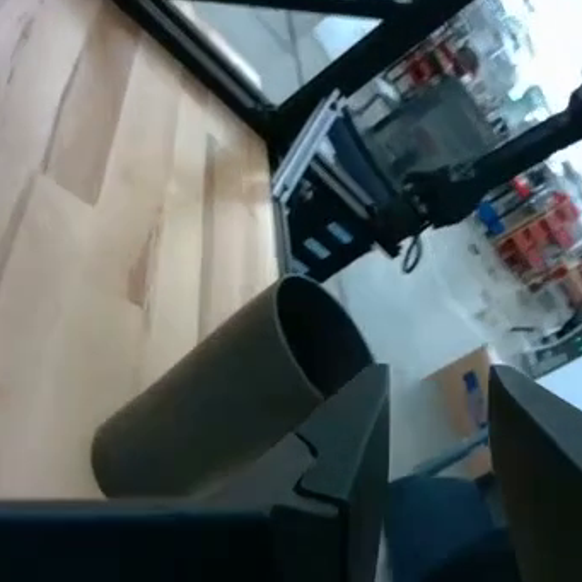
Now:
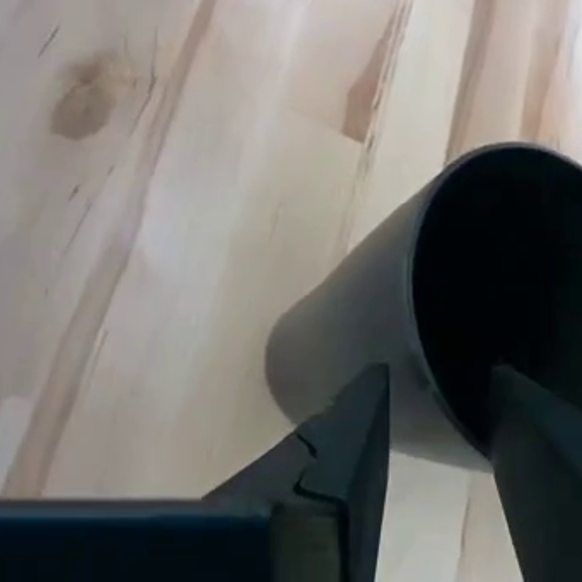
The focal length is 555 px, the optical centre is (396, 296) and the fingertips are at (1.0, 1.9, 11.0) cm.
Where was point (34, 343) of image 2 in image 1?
out of view
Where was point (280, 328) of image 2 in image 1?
[106, 430]
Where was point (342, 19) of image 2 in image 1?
[118, 224]
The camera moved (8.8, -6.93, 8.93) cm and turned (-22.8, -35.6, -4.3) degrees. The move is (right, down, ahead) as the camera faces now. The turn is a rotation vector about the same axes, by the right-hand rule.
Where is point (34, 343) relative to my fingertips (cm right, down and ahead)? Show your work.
Match in image 1: out of view, so can't triangulate
Estimated depth: about 18.0 cm
Right of the camera: about -11.9 cm
Down from the camera: about 1.6 cm
Offset = (right, down, depth) - fingertips = (-11.9, 1.6, 18.0) - (1.0, 1.9, 11.0) = (-12.9, -0.3, 7.0) cm
Between the fingers? no
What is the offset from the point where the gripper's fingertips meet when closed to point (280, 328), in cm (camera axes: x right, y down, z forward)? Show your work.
Match in image 1: (106, 430)
Lens distortion: small
Corrected for the turn = (106, 430) rotated by (22.8, 35.6, 4.3) degrees = (479, 190)
Parallax in x = 479 - 280 = 199 px
Pixels from centre = 479 - 396 = 83 px
Depth = (focal length * move right - pixels from centre * move ahead) / parallax = (555 * 8.8 - 83 * 8.93) / 199 = (4884 - 741.19) / 199 = 4142.81 / 199 = 20.8 cm
Right of the camera = (x - centre x) * depth / focal length = (280 - 396) * 20.8 / 555 = -4.3 cm
Down from the camera = (y - centre y) * depth / focal length = (328 - 296) * 20.8 / 555 = 1.2 cm
Offset = (right, down, depth) - fingertips = (-4.3, 1.2, 20.8) - (1.0, 1.9, 11.0) = (-5.3, -0.7, 9.8) cm
Between the fingers? no
